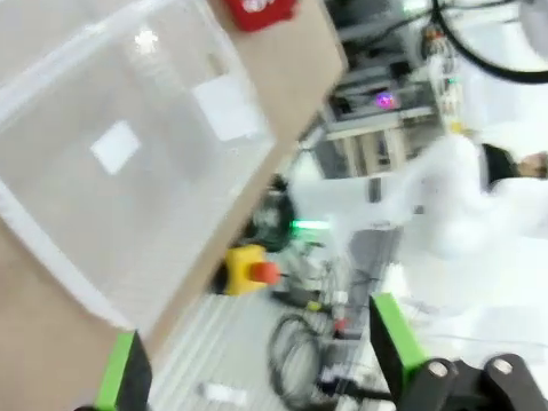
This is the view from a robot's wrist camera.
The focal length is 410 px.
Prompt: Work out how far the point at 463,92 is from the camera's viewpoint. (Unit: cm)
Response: 193.9 centimetres

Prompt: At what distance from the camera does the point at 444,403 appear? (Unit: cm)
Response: 9.0 centimetres

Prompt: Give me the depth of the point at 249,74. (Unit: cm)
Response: 58.7 centimetres

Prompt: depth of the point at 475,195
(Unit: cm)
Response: 65.6 centimetres

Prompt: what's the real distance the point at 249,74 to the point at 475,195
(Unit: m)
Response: 0.422 metres

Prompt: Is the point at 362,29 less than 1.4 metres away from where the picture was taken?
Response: no

